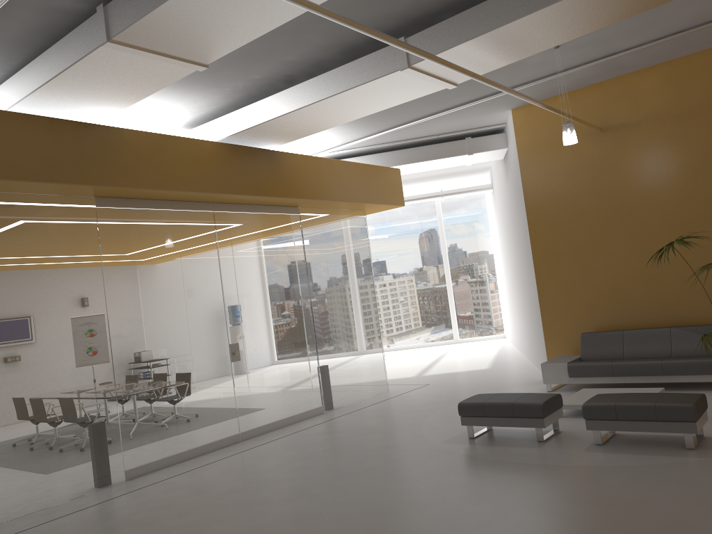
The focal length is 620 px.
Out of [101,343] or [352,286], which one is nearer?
[101,343]

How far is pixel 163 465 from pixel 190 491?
1305 mm

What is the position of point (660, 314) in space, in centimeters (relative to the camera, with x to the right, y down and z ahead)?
(443, 69, 898)

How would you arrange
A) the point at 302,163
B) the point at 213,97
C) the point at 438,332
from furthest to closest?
the point at 438,332
the point at 302,163
the point at 213,97

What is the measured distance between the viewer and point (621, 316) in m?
9.32

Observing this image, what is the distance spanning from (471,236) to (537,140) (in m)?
8.35

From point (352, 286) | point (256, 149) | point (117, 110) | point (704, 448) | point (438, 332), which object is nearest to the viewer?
point (704, 448)

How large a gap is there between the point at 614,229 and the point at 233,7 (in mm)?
6787

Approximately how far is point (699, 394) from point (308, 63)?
17.6 feet

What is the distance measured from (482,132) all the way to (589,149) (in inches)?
98.9

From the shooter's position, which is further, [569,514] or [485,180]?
[485,180]

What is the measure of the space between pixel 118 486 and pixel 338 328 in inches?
172

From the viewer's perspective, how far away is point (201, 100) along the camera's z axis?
7.94 m

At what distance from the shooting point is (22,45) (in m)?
5.84

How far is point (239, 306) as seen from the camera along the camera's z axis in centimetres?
865

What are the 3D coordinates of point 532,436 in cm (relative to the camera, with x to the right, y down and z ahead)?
(191, 183, 667)

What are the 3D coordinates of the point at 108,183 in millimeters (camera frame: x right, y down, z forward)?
(-2726, -921, 6782)

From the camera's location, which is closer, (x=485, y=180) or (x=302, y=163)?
(x=302, y=163)

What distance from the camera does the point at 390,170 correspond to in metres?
11.1

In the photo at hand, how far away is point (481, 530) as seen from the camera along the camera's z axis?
14.2ft

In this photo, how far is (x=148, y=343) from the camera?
7.47 metres

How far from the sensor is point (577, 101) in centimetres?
960

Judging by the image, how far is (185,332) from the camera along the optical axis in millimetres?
7894
